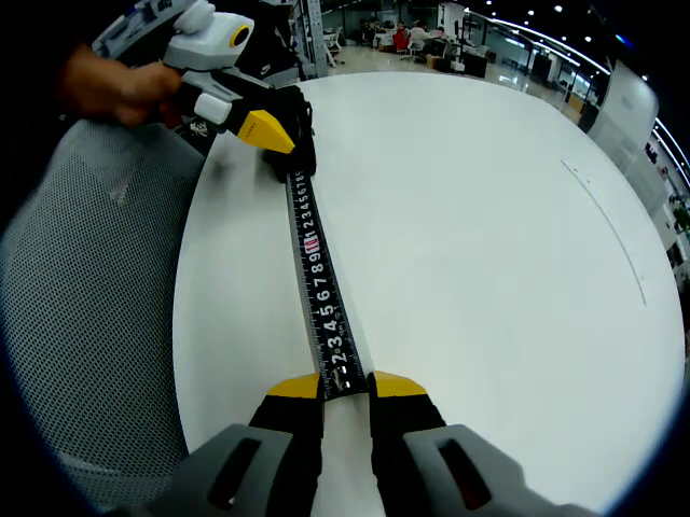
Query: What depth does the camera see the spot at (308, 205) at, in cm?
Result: 18.1cm.
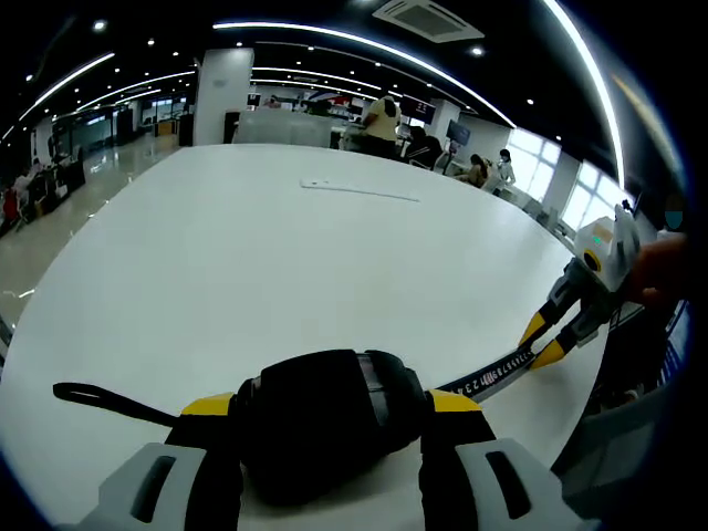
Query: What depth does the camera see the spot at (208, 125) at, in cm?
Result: 378.7cm.
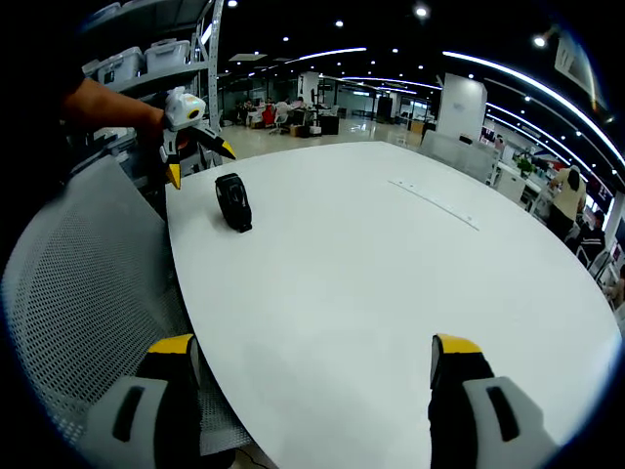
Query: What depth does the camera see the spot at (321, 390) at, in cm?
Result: 16.1cm.
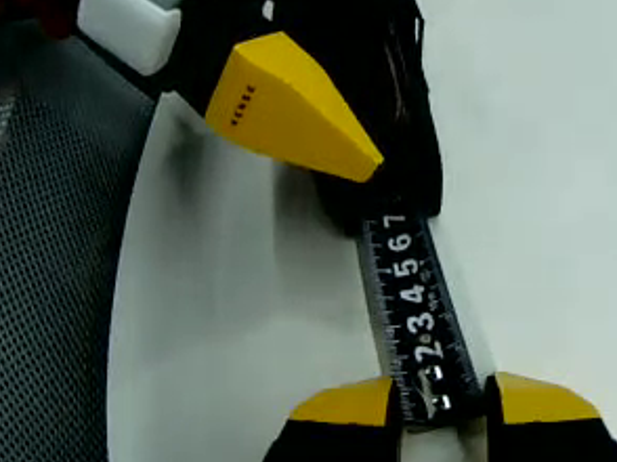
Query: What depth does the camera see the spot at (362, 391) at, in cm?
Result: 10.2cm.
